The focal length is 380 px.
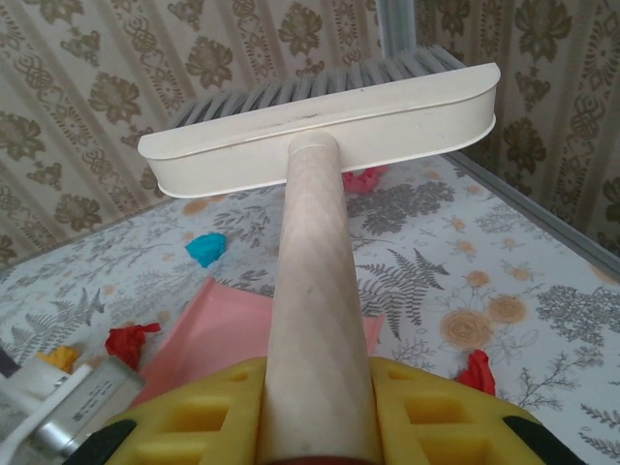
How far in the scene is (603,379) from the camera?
26.8cm

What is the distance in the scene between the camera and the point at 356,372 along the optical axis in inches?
3.03

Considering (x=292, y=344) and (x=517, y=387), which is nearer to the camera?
(x=292, y=344)

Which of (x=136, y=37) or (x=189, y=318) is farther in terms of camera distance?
(x=136, y=37)

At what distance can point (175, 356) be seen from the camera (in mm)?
363

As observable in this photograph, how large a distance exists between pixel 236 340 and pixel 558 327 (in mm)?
281

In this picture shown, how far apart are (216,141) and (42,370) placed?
152 mm

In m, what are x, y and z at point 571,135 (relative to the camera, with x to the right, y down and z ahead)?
(0.262, -0.098, 0.380)

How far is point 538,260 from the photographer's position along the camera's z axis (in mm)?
354

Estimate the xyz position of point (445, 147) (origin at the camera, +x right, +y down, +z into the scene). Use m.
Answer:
(0.054, -0.035, 0.155)

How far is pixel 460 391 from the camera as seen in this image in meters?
0.073

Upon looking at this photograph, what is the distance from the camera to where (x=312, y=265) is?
0.095m

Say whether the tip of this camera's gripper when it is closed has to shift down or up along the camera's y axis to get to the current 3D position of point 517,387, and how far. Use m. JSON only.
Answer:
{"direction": "down", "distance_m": 0.080}

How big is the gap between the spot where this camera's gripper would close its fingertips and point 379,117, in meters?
0.099

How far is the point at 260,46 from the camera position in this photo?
549 millimetres

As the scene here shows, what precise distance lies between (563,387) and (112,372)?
294 mm

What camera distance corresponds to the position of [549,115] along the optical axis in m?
0.394

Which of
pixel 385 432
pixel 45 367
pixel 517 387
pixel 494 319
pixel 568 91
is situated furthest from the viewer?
pixel 568 91

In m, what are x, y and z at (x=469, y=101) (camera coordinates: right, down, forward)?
(0.060, -0.050, 0.143)

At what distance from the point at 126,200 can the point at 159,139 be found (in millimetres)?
500

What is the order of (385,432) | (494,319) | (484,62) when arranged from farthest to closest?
(484,62) > (494,319) > (385,432)

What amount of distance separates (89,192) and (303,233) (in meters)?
0.593

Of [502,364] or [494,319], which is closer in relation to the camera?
[502,364]

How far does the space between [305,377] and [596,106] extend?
400mm

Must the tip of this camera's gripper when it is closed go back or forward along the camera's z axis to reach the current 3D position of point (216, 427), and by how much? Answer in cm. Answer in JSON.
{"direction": "back", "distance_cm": 1.8}

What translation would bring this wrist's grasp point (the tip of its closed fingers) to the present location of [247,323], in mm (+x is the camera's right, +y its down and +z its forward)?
(-66, 55, 285)

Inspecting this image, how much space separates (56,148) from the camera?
53.4 cm
